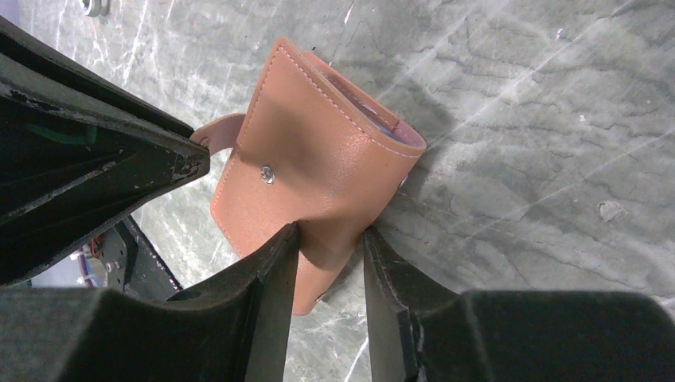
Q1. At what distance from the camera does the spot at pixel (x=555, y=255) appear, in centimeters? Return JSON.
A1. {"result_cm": 11.0}

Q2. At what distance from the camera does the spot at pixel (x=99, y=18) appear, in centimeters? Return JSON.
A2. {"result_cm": 29.2}

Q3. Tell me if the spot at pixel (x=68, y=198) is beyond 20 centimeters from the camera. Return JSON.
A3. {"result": false}

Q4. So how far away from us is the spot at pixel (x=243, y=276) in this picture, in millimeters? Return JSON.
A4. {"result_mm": 88}

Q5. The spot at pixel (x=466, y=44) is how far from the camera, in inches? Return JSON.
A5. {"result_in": 4.6}

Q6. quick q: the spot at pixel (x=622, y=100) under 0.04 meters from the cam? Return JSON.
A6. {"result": false}

